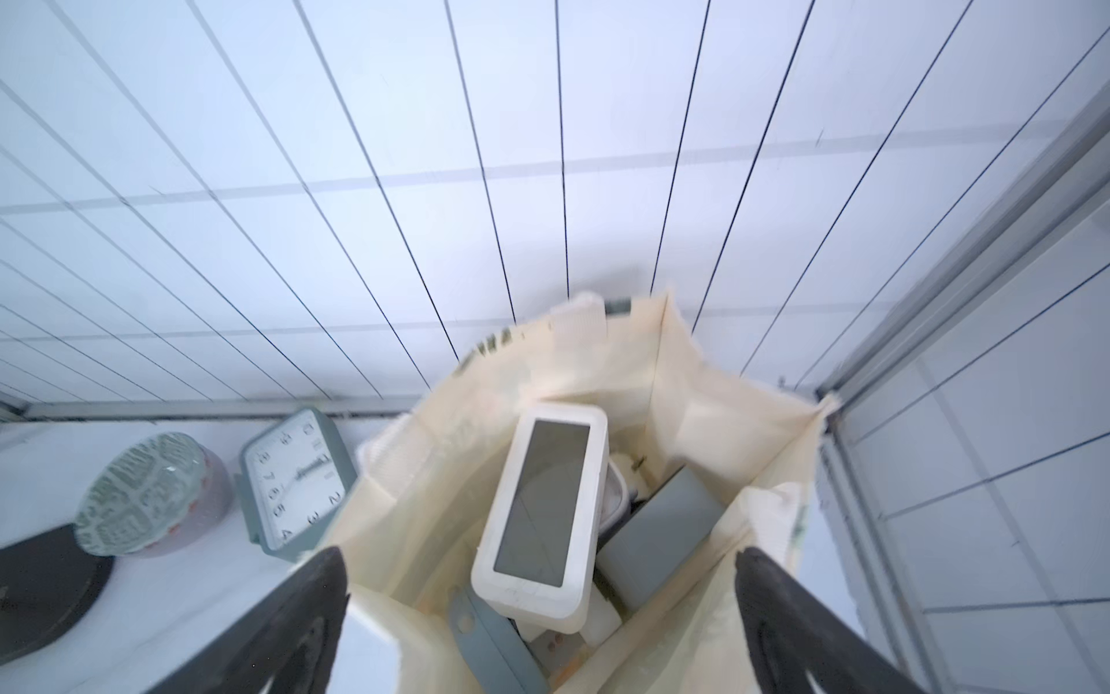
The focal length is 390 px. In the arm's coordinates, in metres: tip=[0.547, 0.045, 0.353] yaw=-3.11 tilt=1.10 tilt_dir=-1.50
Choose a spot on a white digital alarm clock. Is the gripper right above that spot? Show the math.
White digital alarm clock: pixel (541, 504)
Going straight down, the gripper lands at: (565, 616)
Offset right in the image ≈ -0.014 m
Offset up in the image ≈ 0.057 m
Image right, in the arm's axes = (cos(yaw), sin(yaw)) = (cos(-3.11), sin(-3.11)) = (-1.000, -0.032)
Image up, in the arm's axes = (-sin(yaw), cos(yaw)) = (0.032, -1.000)
Move = offset right × image right + offset up × image up = -0.014 × (-1.000, -0.032) + 0.057 × (0.032, -1.000) = (0.016, -0.057) m
Goal = tip + move = (0.547, 0.045) + (0.016, -0.057) = (0.563, -0.012) m
Length of the move = √(0.016² + (-0.057)²) = 0.059 m
Lined up (within 0.02 m)? 0.059 ≥ 0.02, so no
